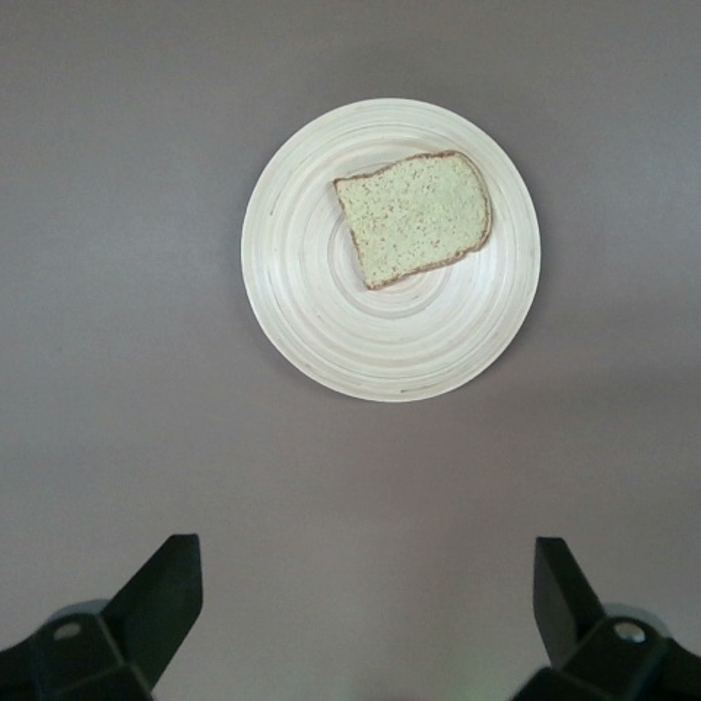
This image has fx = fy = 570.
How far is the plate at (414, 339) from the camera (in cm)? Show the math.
Actual span ≈ 30.2 cm
Edges: (390, 100), (390, 400)
Apparent span = 400 - 100 = 300 px
Depth = focal length * actual span / apparent span = 570 * 30.2 / 300 = 57.4 cm
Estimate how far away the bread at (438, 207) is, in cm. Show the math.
Actual span ≈ 14.1 cm
Edges: (352, 235), (486, 193)
Apparent span = sqrt((486 - 352)^2 + (235 - 193)^2) = 140 px
Depth = focal length * actual span / apparent span = 570 * 14.1 / 140 = 57.4 cm
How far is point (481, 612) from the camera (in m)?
0.674
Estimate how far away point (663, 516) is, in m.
0.650
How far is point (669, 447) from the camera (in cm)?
63.7
